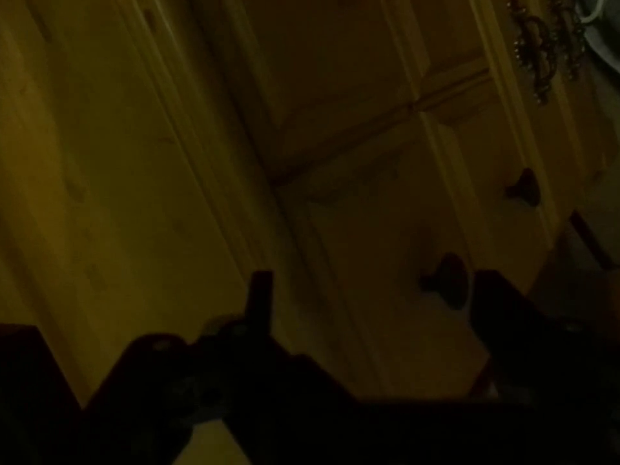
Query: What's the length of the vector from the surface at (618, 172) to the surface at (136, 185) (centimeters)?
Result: roughly 76.0 cm
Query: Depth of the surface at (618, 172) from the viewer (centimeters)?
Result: Around 73.8 cm.
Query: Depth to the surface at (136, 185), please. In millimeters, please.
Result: I'd say 209 mm.
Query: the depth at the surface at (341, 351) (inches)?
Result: The camera is 8.0 in from the surface at (341, 351).
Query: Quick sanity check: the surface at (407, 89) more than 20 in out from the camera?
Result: no
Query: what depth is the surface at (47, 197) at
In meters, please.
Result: Around 0.271 m.
